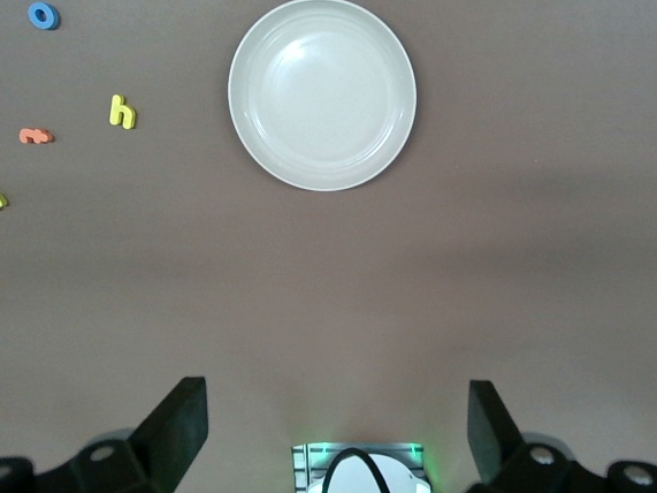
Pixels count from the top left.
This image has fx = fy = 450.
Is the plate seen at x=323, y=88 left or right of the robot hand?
left
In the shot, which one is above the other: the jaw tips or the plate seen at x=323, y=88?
the plate seen at x=323, y=88
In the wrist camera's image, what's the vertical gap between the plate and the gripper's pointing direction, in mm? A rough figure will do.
173 millimetres up
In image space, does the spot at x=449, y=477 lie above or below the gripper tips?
below
